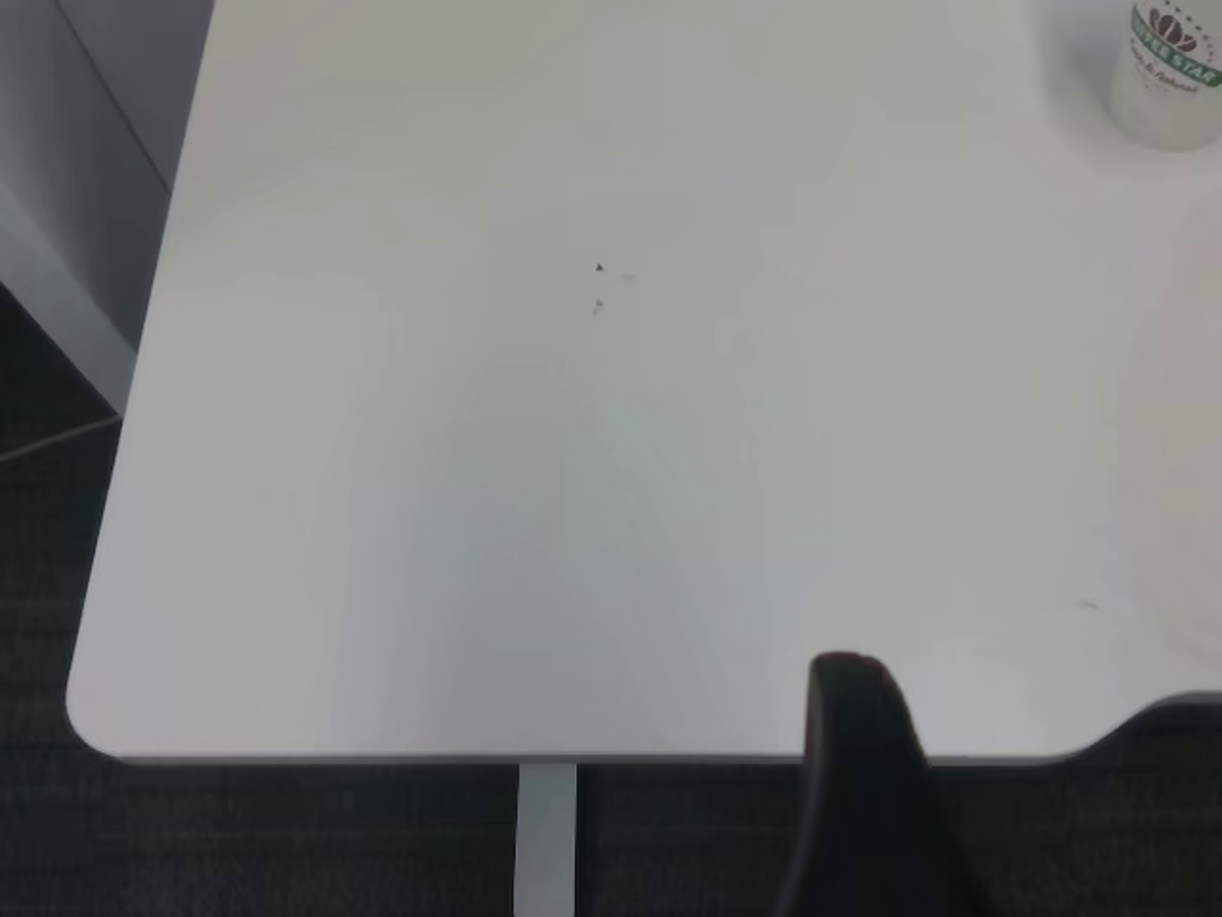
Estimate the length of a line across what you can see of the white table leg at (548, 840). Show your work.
Real size ≈ 6.5 cm
Opposite edges: (516, 840), (575, 840)
Size in pixels = 575 - 516 = 59 px
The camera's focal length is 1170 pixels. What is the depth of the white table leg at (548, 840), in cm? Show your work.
Depth = focal length × real size / size in pixels = 1170 × 6.5 / 59 = 128.9 cm
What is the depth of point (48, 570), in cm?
145.9
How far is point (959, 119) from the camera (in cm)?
61.0
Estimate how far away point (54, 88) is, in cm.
70.7
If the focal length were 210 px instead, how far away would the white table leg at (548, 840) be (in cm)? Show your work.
Depth = focal length × real size / size in pixels = 210 × 6.5 / 59 = 23.1 cm
